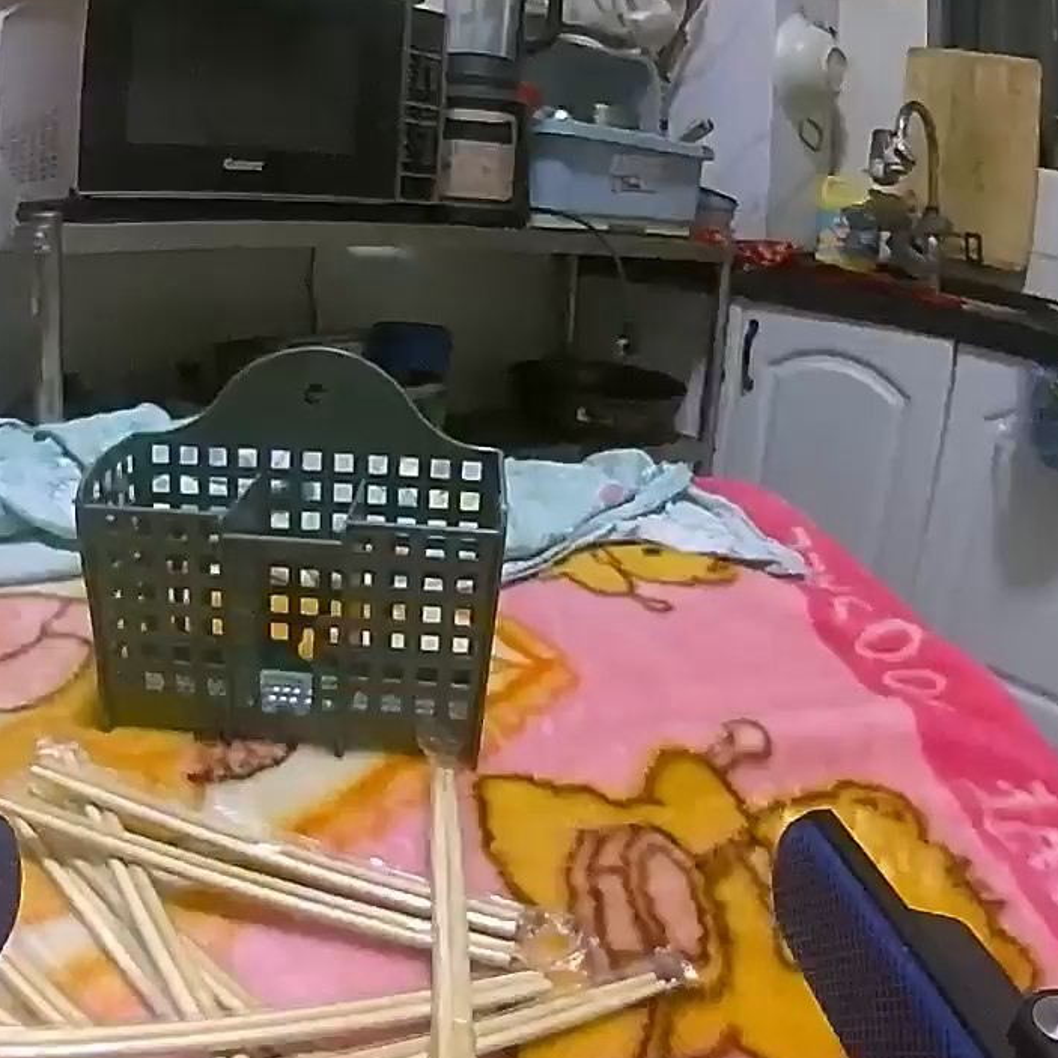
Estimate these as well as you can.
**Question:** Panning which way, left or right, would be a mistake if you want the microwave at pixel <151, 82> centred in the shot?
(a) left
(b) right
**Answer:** b

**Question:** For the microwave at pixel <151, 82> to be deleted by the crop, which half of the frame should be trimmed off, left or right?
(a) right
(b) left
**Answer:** b

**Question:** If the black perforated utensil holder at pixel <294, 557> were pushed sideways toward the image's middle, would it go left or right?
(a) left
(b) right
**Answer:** b

